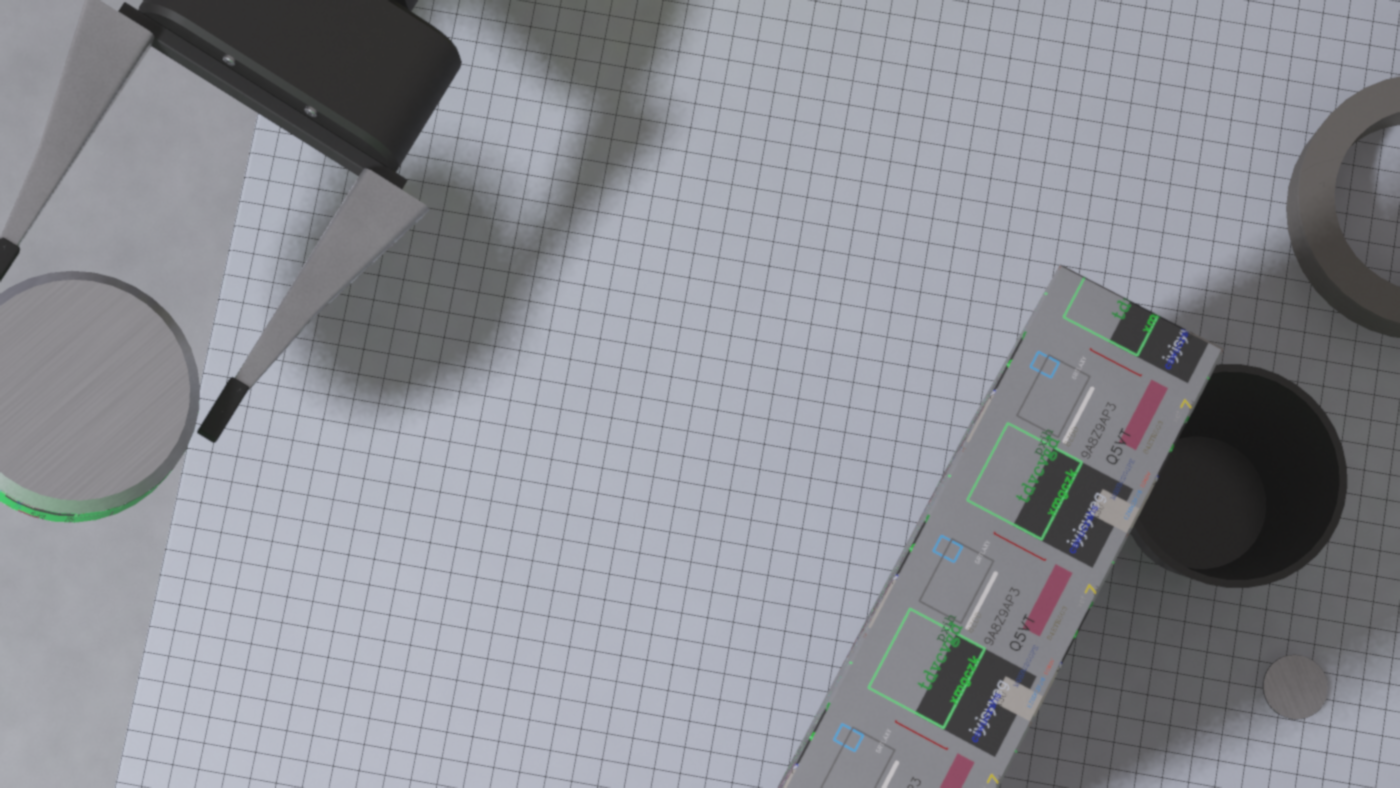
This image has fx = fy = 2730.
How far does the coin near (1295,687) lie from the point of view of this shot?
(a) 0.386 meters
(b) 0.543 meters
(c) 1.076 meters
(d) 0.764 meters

c

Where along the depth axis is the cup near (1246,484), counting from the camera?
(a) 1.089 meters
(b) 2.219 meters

a

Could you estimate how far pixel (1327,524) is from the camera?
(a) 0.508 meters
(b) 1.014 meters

b

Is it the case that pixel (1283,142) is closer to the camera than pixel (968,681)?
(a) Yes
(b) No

b

